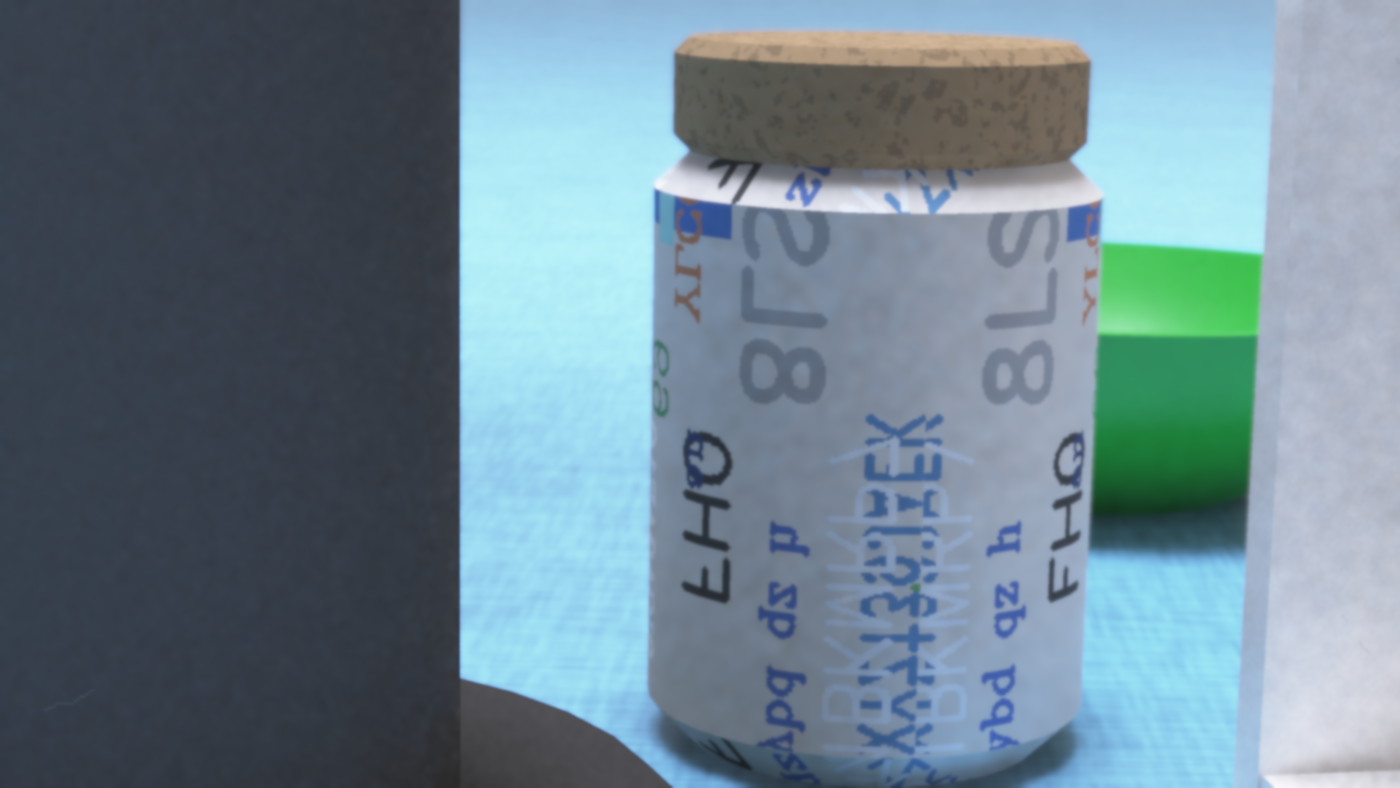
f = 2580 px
Depth check: which is nearer the camera, the spot at pixel [657, 582] or the spot at pixel [193, 187]? Tell me briefly. Closer: the spot at pixel [193, 187]
Range to the spot at pixel [1269, 72]? Tell me briefly. Depth: 205.0 centimeters.
Is the jar at [872, 402] nearer the camera than the spot at pixel [273, 610] is? no
Estimate the true distance between the jar at [872, 402] and the spot at pixel [375, 432]. Tell me briefly. ~13.1 centimeters
